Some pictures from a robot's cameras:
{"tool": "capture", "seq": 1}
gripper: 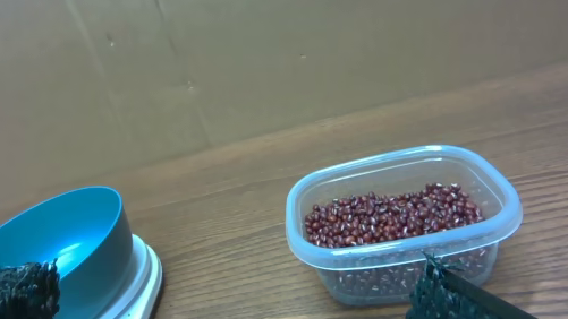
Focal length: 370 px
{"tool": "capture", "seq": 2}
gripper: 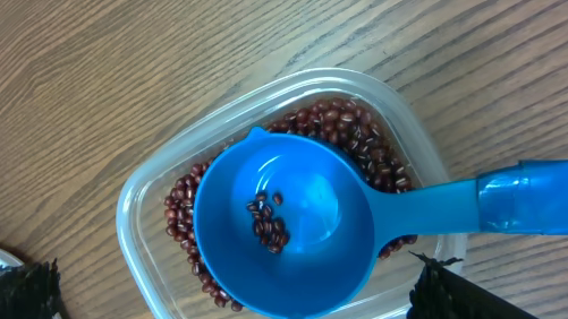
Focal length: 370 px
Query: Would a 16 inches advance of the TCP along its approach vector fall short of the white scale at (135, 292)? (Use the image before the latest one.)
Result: no
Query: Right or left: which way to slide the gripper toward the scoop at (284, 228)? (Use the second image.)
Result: right
